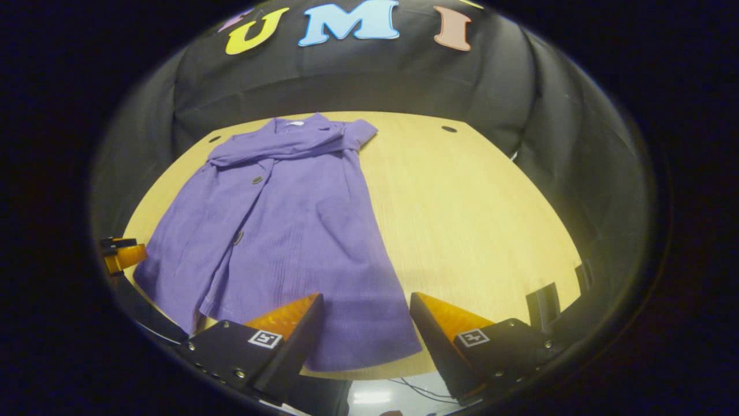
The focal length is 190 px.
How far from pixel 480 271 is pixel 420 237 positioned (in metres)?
0.096

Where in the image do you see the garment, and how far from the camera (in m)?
(288, 219), 0.222 m

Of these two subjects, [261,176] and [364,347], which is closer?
[364,347]

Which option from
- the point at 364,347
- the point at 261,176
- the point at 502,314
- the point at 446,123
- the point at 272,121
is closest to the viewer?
the point at 364,347

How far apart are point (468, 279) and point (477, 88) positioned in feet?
2.458

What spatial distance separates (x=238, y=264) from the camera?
0.170 meters

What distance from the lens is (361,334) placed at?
0.136m

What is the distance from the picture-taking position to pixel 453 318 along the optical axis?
95mm

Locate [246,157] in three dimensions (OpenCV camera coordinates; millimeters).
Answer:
(-251, -127, 297)

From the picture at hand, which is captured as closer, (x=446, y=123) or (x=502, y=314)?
(x=502, y=314)

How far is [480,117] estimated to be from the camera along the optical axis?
55.8cm

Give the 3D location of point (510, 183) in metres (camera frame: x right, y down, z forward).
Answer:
(0.320, -0.077, 0.331)

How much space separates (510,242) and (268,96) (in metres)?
0.878

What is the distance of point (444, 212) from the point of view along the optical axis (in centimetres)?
26.0

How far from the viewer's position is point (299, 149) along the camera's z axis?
0.315 meters

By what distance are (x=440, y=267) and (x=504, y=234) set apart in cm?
13.9

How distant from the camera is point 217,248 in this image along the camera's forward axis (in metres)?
0.174

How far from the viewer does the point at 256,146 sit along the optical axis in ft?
1.022
